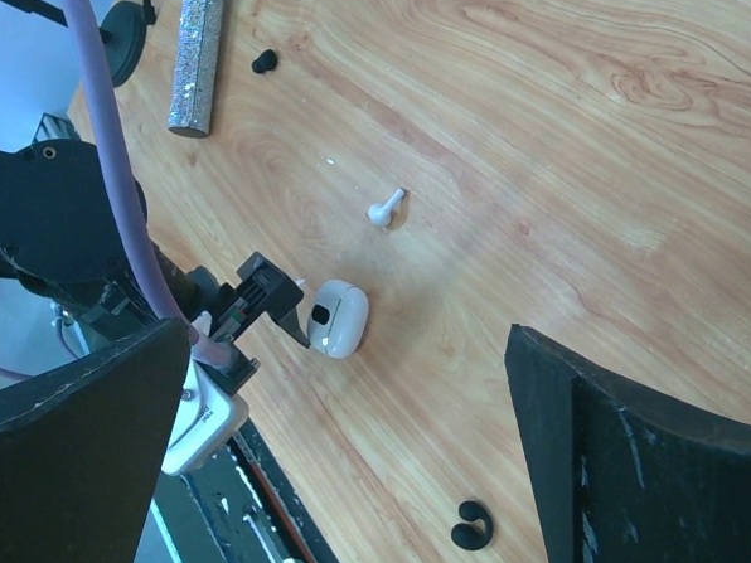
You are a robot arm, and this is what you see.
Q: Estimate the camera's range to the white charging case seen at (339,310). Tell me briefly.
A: The camera is 38.0 cm from the white charging case seen at (339,310).
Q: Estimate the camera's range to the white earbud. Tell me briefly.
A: The camera is 38.0 cm from the white earbud.
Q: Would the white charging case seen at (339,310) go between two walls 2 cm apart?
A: No
